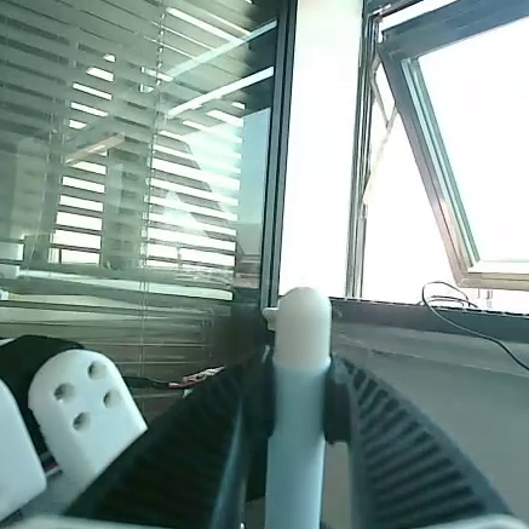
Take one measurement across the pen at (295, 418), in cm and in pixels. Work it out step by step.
Real size: about 1.1 cm
Opposite edges: (274, 418), (322, 420)
Size in pixels = sqrt((322 - 274)^2 + (420 - 418)^2) = 48 px
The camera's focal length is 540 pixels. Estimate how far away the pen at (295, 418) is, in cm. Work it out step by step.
Depth = focal length * real size / size in pixels = 540 * 1.1 / 48 = 12.4 cm
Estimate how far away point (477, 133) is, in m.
0.987
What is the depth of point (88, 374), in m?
0.147
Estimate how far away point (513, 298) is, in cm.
102.7
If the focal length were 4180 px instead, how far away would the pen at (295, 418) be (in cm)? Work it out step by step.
Depth = focal length * real size / size in pixels = 4180 * 1.1 / 48 = 95.8 cm
